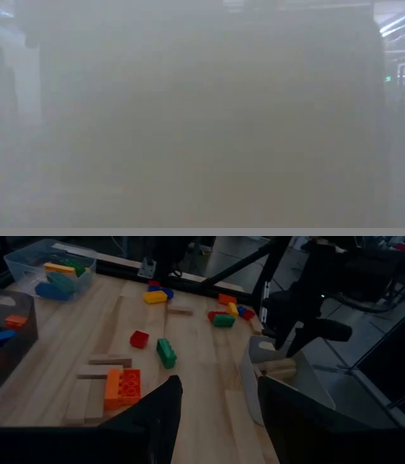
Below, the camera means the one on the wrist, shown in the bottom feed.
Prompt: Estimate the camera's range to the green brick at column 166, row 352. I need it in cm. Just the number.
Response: 42.8

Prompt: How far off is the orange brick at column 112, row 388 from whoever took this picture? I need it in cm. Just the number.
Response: 33.1

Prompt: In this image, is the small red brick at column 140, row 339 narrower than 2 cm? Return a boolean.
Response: false

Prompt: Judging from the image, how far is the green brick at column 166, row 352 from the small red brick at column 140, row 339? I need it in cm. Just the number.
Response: 7.2

